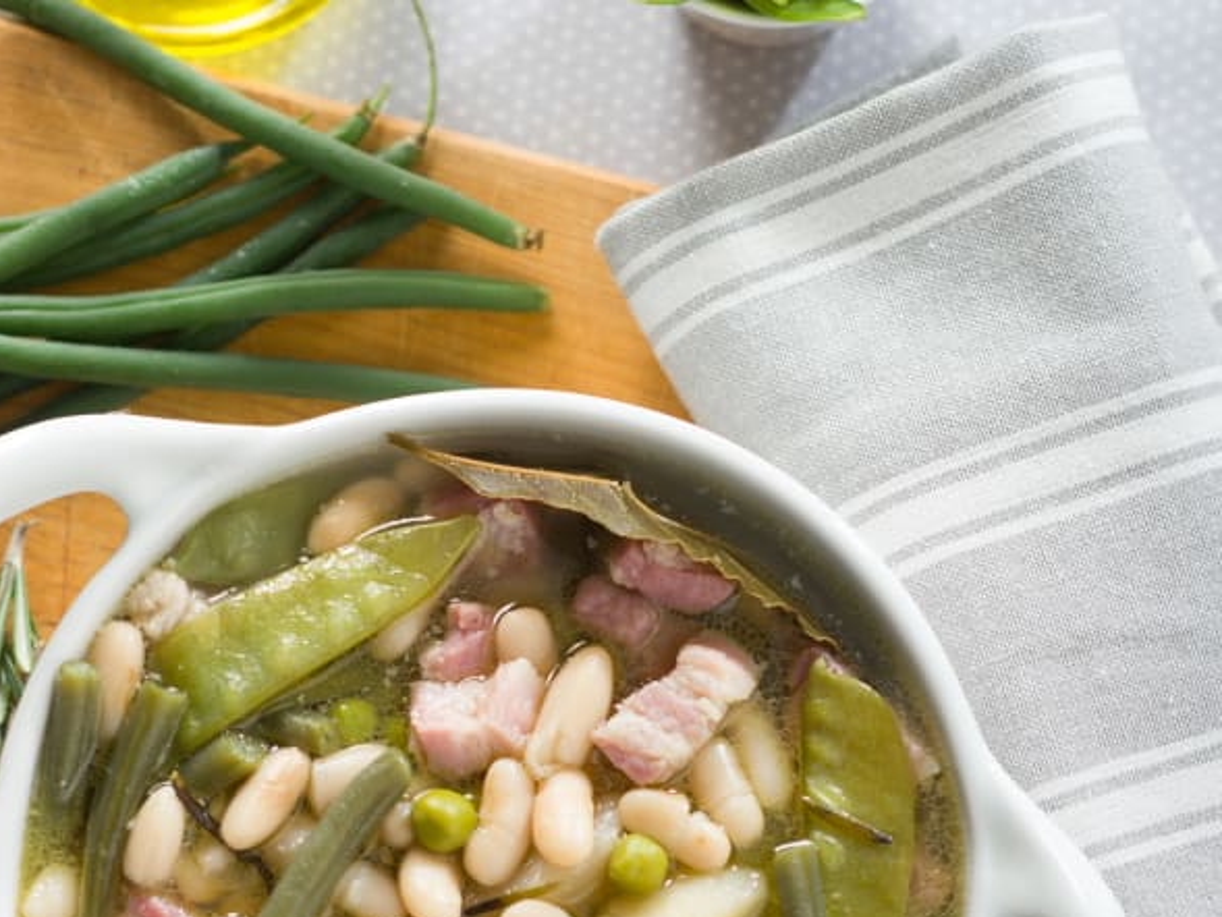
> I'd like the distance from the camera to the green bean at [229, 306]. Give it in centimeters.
47 centimeters
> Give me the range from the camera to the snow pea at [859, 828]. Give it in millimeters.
419 millimeters
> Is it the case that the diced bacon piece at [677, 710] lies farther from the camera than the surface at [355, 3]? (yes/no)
no
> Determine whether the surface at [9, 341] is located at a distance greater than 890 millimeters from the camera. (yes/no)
no
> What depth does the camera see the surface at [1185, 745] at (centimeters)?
45 centimeters
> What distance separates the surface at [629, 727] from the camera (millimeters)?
419 millimeters
